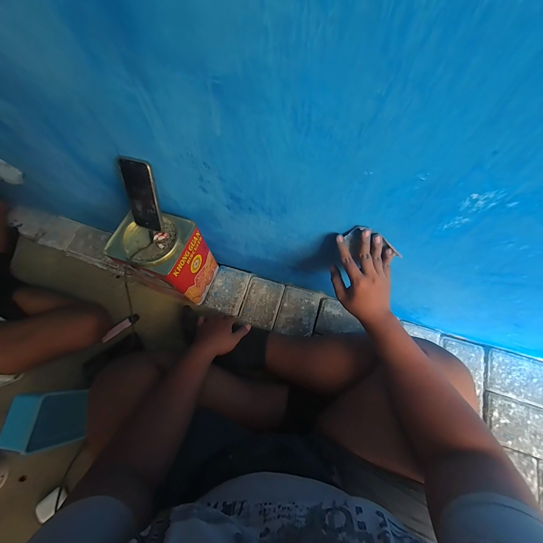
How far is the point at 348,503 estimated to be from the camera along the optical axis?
273mm

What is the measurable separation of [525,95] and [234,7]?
0.256 m

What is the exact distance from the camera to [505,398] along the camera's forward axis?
60.7 cm

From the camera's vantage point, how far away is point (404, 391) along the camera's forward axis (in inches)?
16.18

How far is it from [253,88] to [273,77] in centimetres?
2.8

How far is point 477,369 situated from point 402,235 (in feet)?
1.636

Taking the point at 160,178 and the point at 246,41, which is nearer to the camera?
the point at 246,41

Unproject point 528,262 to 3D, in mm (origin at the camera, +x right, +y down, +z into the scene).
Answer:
(372, -13, 364)

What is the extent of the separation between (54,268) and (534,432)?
4.553 feet

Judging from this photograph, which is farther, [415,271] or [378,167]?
[415,271]

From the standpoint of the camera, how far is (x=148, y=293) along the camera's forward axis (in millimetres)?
756

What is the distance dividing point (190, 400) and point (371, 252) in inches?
16.77

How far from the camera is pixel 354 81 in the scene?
0.242 meters

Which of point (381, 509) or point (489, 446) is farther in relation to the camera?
point (489, 446)

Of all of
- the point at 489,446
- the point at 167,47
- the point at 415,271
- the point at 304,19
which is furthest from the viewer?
the point at 415,271

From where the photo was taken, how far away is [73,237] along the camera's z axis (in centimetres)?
87.8

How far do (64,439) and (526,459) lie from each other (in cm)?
102.0

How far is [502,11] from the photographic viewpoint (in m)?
0.174

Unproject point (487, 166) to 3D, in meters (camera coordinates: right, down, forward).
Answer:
(0.230, -0.112, 0.267)

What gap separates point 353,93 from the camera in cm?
25.1

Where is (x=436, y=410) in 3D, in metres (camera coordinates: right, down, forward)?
(0.239, 0.202, 0.364)

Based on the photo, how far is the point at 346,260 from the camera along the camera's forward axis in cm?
45.7

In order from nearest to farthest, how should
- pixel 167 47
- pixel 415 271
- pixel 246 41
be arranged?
pixel 246 41, pixel 167 47, pixel 415 271
